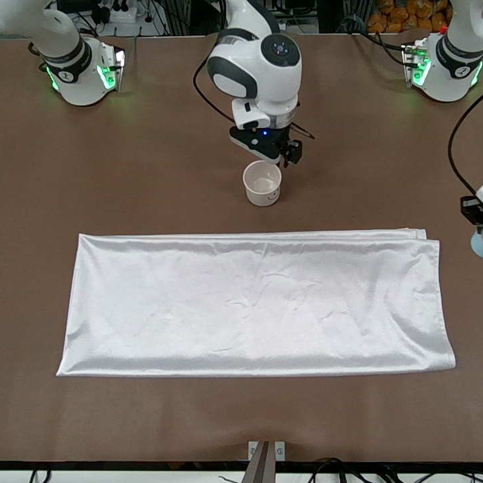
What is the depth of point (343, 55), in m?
1.314
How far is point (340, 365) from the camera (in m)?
0.997
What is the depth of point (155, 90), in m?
1.286
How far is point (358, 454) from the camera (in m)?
0.948
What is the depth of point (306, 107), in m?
1.249
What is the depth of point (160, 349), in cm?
103.5
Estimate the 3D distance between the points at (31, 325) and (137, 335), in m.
0.264
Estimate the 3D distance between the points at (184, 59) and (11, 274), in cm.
77.4
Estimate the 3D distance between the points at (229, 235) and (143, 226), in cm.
23.0
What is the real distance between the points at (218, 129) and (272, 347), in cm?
61.3
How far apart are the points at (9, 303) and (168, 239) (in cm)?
41.6
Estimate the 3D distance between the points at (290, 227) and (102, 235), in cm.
47.7
